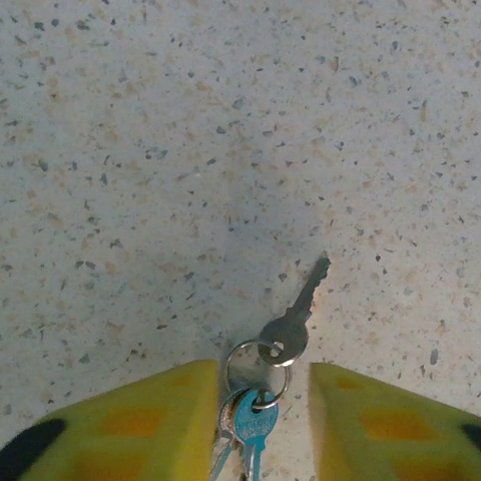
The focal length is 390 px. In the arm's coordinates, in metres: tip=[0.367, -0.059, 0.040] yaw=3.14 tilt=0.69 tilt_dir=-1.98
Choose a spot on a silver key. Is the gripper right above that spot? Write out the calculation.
Silver key: at (289, 331)
Going straight down, the gripper lands at: (232, 364)
Gap right in the image ≈ 0.017 m
Gap up in the image ≈ 0.011 m
Image right, in the arm's axes = (cos(yaw), sin(yaw)) = (cos(3.14), sin(3.14)) = (-1.000, 0.002)
Image up, in the arm's axes = (-sin(yaw), cos(yaw)) = (-0.002, -1.000)
Move = gap right × image right + gap up × image up = 0.017 × (-1.000, 0.002) + 0.011 × (-0.002, -1.000) = (-0.017, -0.011) m
Target = tip + move = (0.367, -0.059) + (-0.017, -0.011) = (0.350, -0.070) m
Distance to move = √((-0.017)² + (-0.011)²) = 0.02025 m
Lined up (within 0.02 m)? 0.02025 ≥ 0.02, so no
